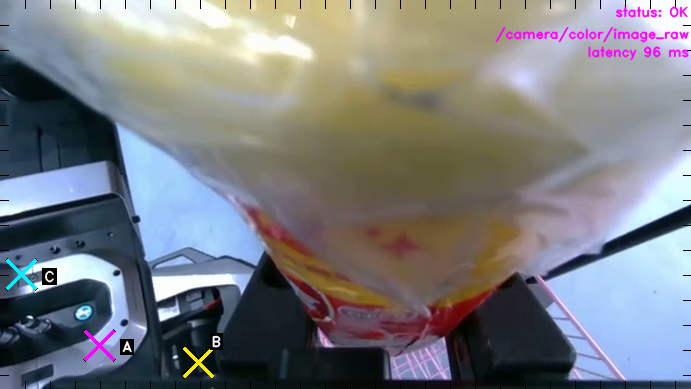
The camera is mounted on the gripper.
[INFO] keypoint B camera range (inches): 34.9
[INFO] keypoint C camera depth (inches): 16.2
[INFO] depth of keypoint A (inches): 15.6
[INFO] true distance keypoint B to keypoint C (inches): 22.8
